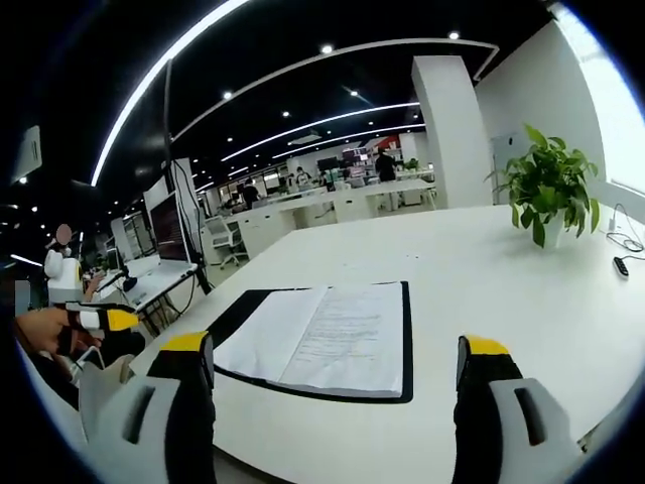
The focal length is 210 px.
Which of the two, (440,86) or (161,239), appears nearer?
(161,239)

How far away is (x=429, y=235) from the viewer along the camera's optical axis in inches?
29.47

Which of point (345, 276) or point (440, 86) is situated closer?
point (345, 276)

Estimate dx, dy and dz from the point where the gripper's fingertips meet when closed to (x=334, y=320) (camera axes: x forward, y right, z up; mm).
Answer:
(279, 1, -82)

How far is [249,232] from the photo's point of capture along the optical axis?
290.5cm

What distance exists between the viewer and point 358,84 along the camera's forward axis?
3.257 metres

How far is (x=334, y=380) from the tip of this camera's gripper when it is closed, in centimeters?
18.8

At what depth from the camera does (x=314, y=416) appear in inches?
8.65

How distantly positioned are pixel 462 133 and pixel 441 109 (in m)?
0.402

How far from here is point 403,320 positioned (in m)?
0.366

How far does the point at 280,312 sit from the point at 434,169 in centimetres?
300.9

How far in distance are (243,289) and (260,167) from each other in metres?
5.643

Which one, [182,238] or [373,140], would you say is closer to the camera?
[182,238]

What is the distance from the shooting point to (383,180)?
4384mm

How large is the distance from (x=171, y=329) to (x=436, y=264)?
31.66 inches

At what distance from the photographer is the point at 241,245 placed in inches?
130.24

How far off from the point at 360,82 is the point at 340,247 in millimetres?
3998

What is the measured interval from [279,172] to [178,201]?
553.5cm

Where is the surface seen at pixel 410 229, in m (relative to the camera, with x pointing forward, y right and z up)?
(0.859, 0.336, 0.077)

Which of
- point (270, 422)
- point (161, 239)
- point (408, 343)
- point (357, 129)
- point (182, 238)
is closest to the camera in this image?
point (270, 422)

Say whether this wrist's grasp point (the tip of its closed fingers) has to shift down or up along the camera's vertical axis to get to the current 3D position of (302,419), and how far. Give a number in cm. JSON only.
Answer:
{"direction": "down", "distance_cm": 17.1}

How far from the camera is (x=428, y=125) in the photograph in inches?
94.59

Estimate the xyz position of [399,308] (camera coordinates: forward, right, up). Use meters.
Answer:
(0.395, 0.135, -0.120)

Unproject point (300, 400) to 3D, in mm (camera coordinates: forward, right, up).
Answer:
(250, -45, -223)

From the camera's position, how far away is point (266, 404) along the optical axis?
0.246 meters

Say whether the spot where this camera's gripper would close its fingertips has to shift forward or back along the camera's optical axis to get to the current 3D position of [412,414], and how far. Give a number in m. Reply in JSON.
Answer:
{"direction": "forward", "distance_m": 0.065}

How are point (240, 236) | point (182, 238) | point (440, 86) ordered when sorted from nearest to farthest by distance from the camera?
point (182, 238)
point (440, 86)
point (240, 236)
